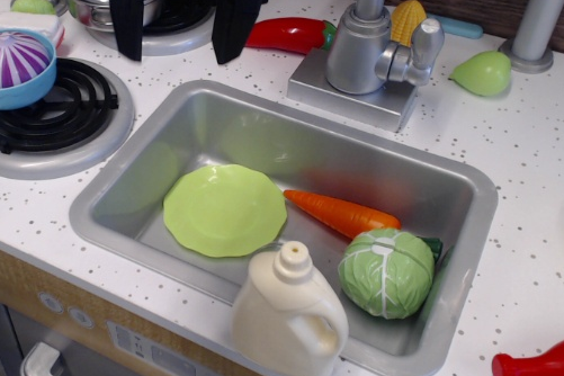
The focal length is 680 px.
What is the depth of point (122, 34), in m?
0.353
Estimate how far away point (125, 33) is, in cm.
35.3
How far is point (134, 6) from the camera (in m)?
0.342
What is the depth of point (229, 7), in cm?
36.9
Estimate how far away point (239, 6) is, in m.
0.351
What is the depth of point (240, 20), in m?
0.358
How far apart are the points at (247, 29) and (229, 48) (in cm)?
1.5
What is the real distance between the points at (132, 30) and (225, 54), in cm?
5.4
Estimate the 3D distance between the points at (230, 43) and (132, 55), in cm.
5.3
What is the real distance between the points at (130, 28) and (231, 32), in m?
0.054
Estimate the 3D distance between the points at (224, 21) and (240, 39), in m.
0.017
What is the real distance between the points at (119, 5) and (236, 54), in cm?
7.2
